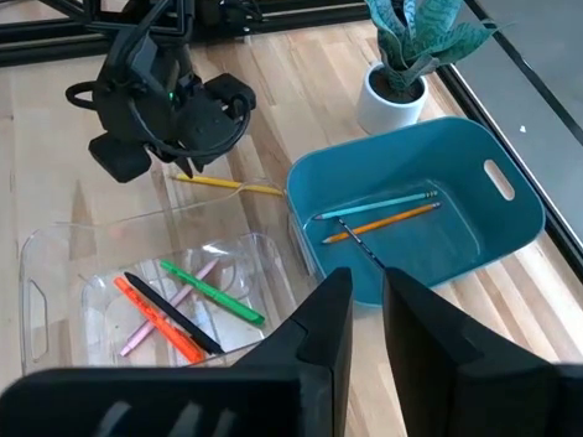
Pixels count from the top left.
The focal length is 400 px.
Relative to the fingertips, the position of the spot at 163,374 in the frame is lower.
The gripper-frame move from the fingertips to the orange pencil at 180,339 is 0.18 m to the left, 0.23 m down and 0.27 m forward.
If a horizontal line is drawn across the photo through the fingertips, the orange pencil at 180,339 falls below it.
